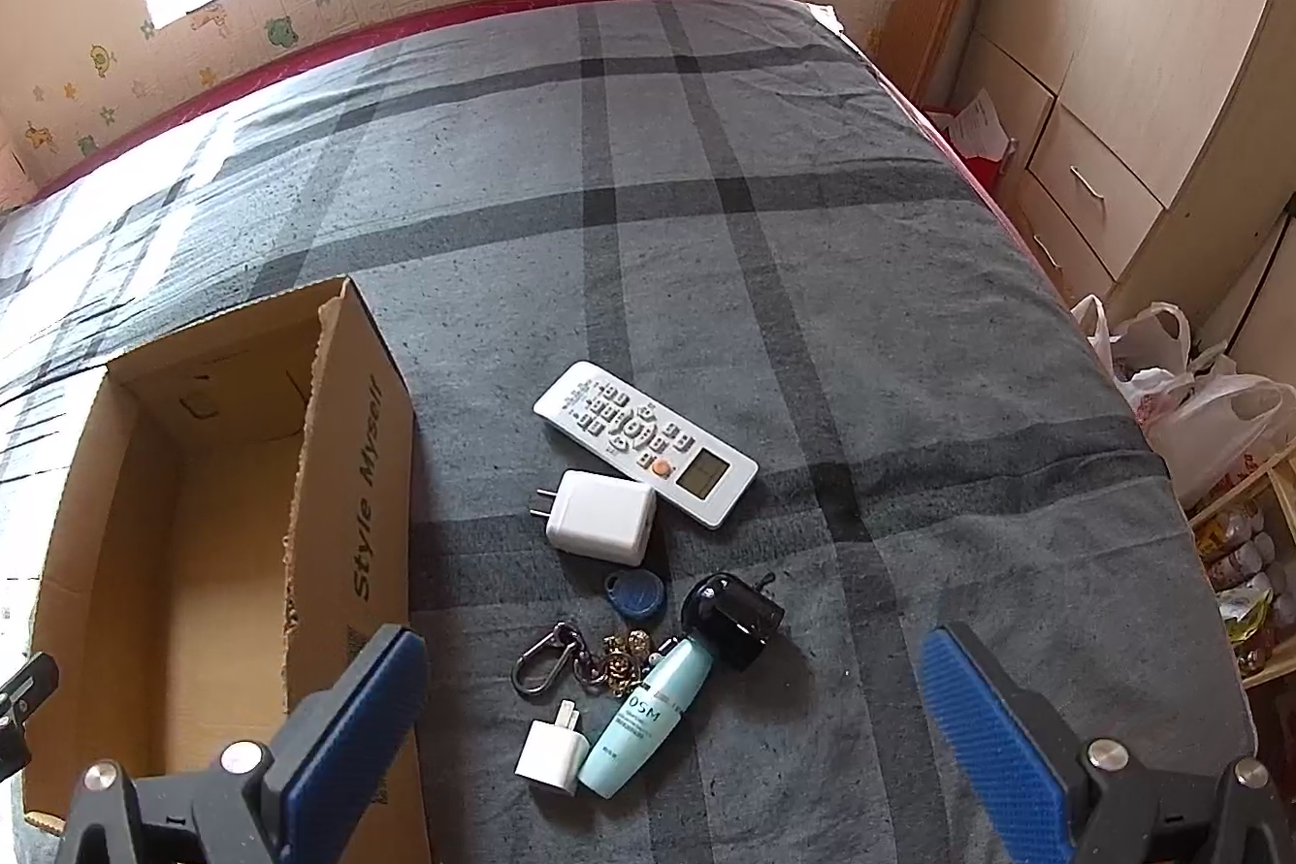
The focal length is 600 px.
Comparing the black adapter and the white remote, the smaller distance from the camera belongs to the black adapter.
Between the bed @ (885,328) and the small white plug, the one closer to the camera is the small white plug.
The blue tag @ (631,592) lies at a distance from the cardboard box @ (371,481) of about 0.149 m.
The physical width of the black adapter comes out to 0.044 m.
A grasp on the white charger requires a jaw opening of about 0.045 m.
